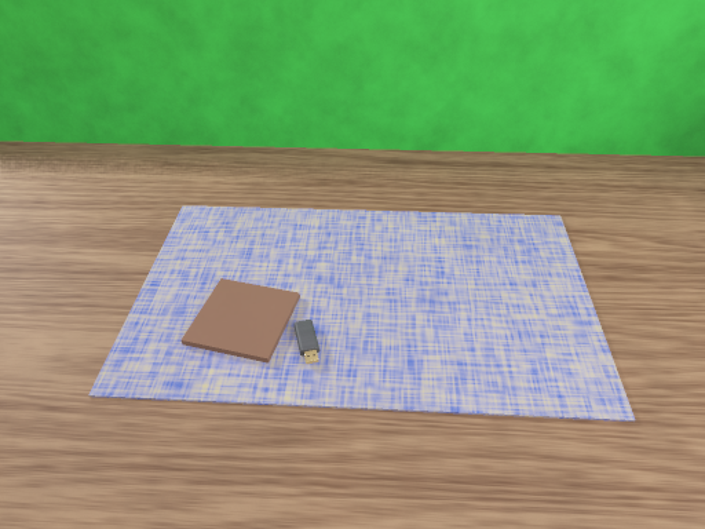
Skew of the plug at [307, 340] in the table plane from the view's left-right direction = 76°
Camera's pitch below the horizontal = 42°
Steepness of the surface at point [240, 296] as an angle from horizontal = 0°
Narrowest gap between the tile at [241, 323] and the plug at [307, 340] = 0.9 cm
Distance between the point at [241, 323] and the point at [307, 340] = 7.3 cm
